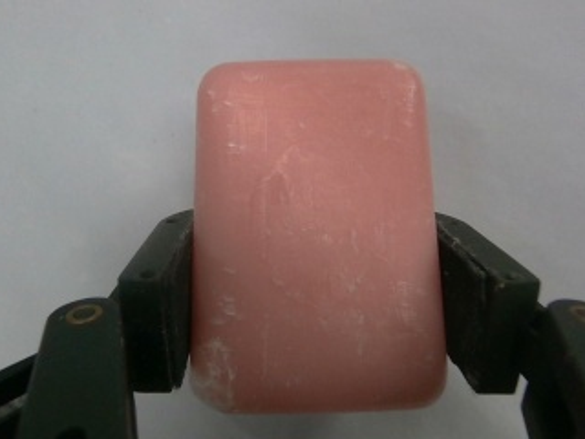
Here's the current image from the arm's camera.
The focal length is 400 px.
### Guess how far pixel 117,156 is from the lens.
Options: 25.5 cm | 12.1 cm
12.1 cm

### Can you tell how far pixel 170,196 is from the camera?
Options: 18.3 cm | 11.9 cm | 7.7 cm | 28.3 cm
11.9 cm

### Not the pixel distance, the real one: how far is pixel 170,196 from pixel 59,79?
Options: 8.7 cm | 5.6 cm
5.6 cm

